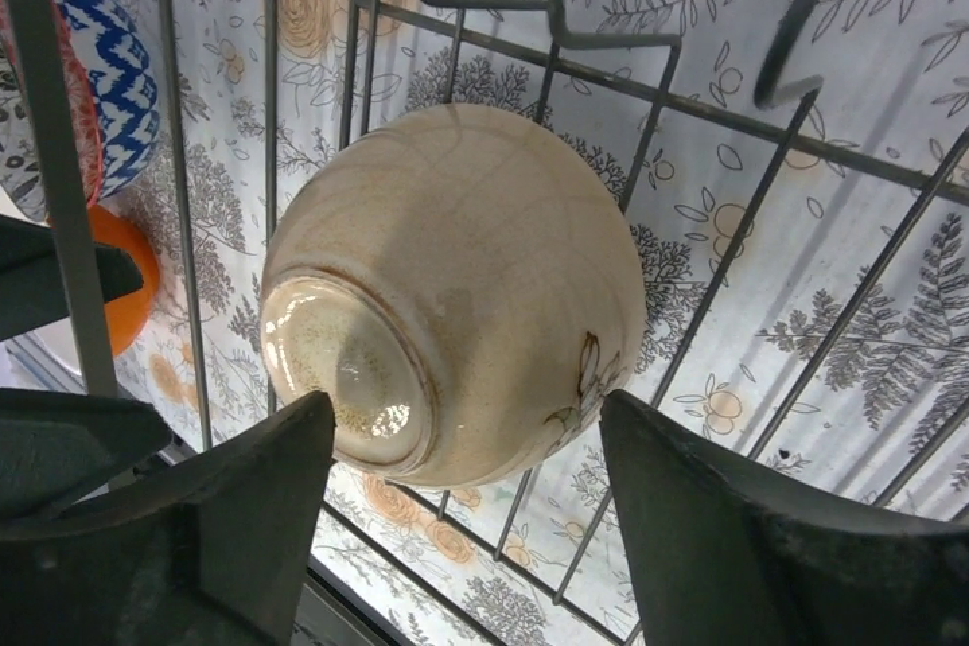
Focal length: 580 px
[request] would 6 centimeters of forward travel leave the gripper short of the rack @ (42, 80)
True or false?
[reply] False
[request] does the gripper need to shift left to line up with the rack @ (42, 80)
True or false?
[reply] True
